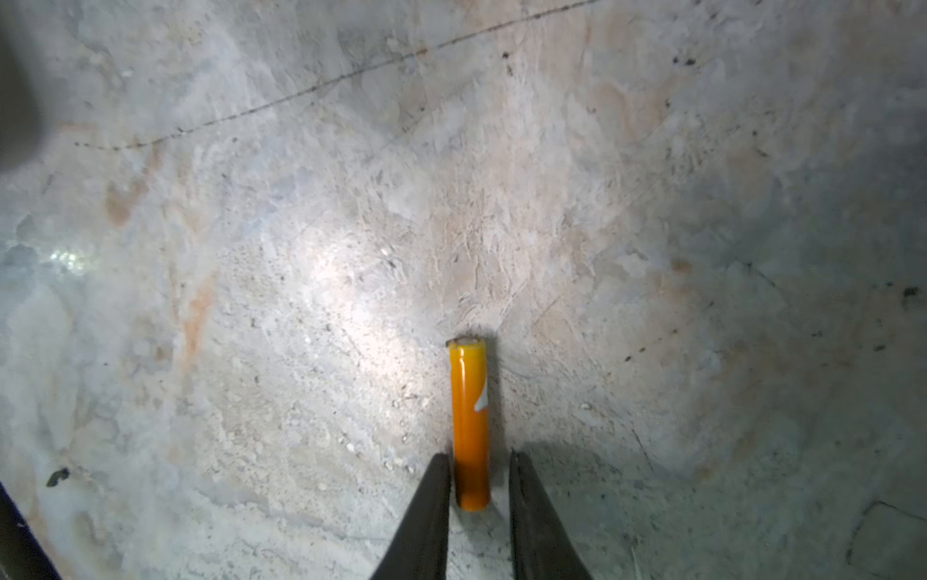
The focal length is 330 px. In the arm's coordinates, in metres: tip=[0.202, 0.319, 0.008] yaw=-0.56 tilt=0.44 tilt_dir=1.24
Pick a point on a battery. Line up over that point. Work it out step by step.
Battery: at (470, 427)
Going straight down, the gripper lands at: (473, 471)
Offset right in the image ≈ 0.000 m
Offset up in the image ≈ 0.014 m
Image right, in the arm's axes = (cos(yaw), sin(yaw)) = (cos(-0.56), sin(-0.56)) = (0.847, -0.531)
Image up, in the arm's axes = (-sin(yaw), cos(yaw)) = (0.531, 0.847)
Move = offset right * image right + offset up * image up = 0.000 * (0.847, -0.531) + 0.014 * (0.531, 0.847) = (0.007, 0.012) m
Target = tip + move = (0.202, 0.319) + (0.007, 0.012) = (0.209, 0.331) m
Length of the move = sqrt(0.007^2 + 0.012^2) = 0.014 m
Lined up to begin with (within 0.02 m)? 0.014 < 0.02, so yes
